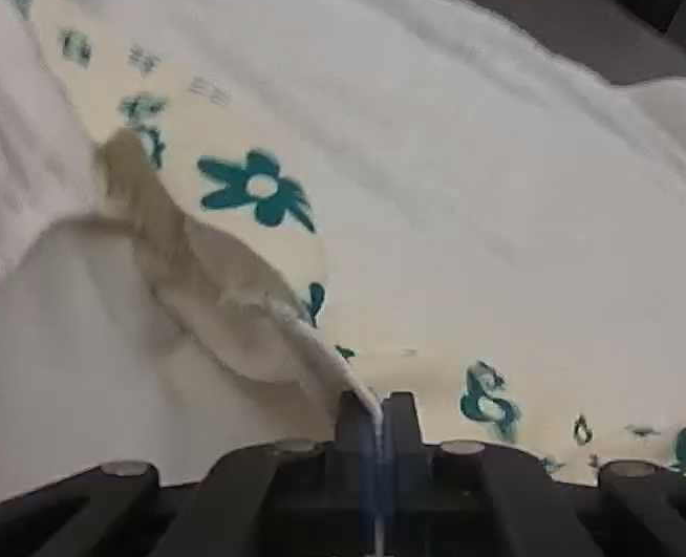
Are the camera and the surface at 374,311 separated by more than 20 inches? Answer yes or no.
no

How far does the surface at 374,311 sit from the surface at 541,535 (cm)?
18.9 centimeters

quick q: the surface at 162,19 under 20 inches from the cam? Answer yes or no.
yes

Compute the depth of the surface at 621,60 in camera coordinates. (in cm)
82.2 centimeters

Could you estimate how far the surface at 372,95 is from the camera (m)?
0.380 meters

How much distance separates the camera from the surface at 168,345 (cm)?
18.9 centimeters

